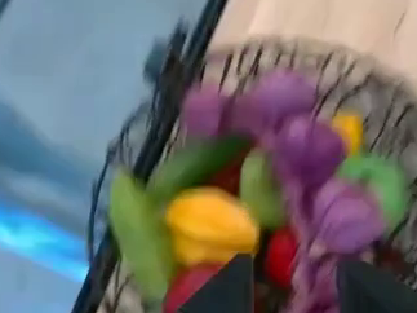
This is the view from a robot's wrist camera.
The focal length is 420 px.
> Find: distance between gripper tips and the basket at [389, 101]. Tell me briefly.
The distance separating the basket at [389, 101] from the fingertips is 40.7 centimetres.
